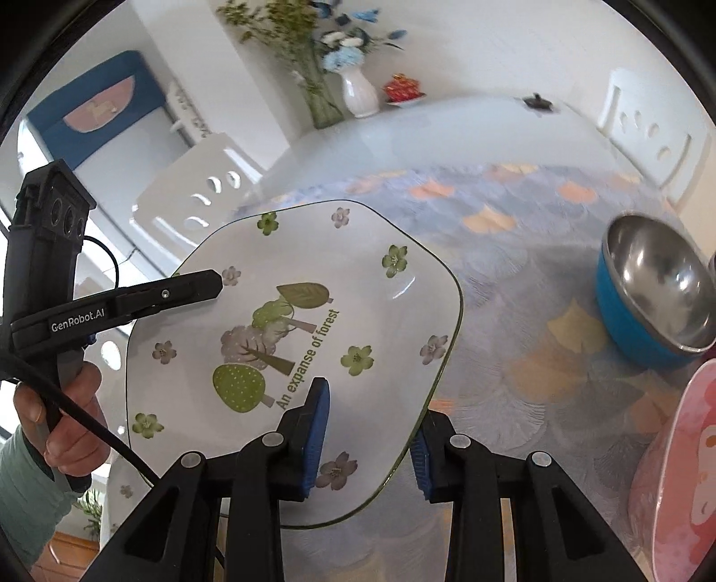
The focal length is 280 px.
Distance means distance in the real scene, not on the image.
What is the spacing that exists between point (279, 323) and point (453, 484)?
0.123 meters

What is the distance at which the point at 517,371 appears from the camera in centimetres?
16.2

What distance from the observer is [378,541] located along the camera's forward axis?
0.426 feet

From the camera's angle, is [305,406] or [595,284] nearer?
[305,406]

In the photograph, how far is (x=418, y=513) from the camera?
0.441 feet

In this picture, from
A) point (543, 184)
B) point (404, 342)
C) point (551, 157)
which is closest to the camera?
point (404, 342)

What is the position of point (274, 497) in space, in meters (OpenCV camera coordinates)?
(-0.022, 0.046, 0.057)

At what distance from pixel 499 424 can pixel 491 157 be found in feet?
1.176

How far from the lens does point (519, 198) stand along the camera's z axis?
25.4cm

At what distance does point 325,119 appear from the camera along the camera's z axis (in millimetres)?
654

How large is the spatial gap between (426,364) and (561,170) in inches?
14.41

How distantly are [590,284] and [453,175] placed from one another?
22.6cm

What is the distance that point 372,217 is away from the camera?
0.157 m

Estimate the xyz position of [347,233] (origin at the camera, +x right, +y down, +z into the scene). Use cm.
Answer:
(-0.8, -5.1, 16.3)

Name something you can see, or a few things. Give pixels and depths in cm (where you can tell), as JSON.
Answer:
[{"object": "white square plate", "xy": [269, 269], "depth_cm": 17.4}, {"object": "pink dish", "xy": [680, 470]}]

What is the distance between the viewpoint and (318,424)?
0.092 metres

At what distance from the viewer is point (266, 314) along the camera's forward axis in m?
0.158

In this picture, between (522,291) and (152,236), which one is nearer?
(522,291)
